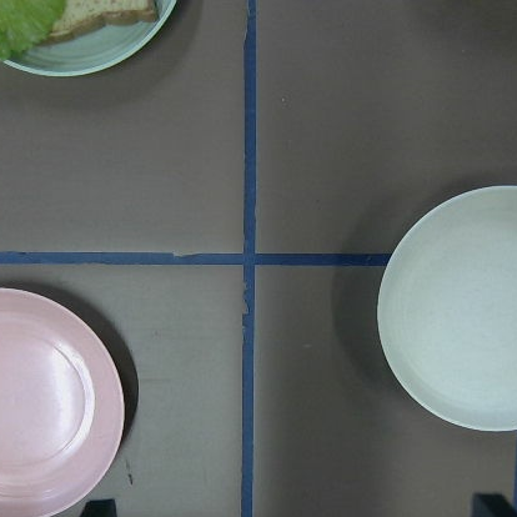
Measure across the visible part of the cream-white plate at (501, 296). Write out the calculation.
Real size: about 20.1 cm
Opposite edges: (501, 186), (501, 430)
Apparent size = 430 - 186 = 244 px
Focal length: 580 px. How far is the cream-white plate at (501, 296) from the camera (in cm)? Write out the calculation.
Distance from the camera = focal length * real size / apparent size = 580 * 20.1 / 244 = 47.8 cm
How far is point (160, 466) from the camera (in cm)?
51.7
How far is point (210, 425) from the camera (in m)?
0.512
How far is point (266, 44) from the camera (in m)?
0.476
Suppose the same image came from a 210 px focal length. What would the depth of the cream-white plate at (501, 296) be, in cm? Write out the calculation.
Distance from the camera = focal length * real size / apparent size = 210 * 20.1 / 244 = 17.3 cm
